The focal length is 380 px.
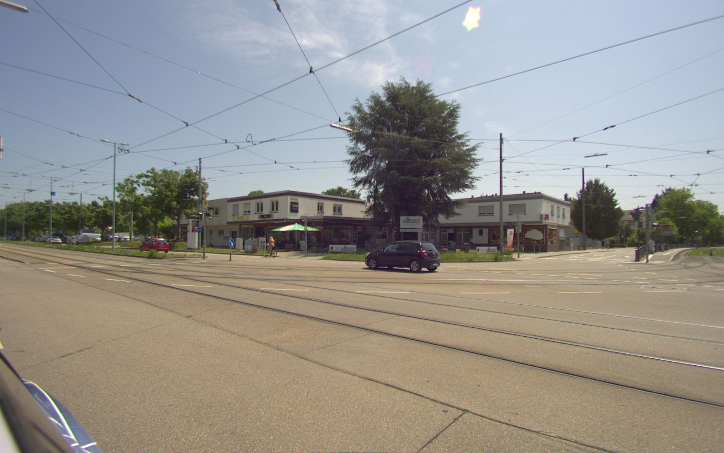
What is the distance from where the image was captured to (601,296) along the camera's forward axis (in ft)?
32.2

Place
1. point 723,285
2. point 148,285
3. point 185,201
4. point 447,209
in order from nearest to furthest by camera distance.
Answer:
point 148,285
point 723,285
point 447,209
point 185,201

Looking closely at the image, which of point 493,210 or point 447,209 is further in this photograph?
point 493,210

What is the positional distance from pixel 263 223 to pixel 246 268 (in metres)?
29.0

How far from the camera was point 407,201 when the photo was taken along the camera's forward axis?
41.6 metres

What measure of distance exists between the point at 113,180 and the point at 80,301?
32286 millimetres

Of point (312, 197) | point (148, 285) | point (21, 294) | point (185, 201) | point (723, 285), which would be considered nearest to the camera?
point (21, 294)

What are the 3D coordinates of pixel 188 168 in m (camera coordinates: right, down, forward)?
(-22.62, -7.39, 50.67)

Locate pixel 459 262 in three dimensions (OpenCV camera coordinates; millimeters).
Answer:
(4716, 1662, 17279)

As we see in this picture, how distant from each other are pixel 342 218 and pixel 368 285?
3966cm

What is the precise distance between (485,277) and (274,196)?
34976 millimetres

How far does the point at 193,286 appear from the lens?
11570mm

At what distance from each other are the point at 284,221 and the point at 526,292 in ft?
121

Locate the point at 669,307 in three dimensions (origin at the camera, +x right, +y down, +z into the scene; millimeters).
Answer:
(6891, 1747, 8285)

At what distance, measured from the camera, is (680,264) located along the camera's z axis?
86.9ft

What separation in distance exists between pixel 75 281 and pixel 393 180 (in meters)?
28.2

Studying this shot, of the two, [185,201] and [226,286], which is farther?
[185,201]

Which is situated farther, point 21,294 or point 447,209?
point 447,209

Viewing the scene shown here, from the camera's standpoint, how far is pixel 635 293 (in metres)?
10.4

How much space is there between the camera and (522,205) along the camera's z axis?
4743 cm

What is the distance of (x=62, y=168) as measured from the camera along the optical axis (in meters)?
21.9

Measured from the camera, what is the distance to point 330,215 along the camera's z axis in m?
49.8

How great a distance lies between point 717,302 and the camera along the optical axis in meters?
8.69
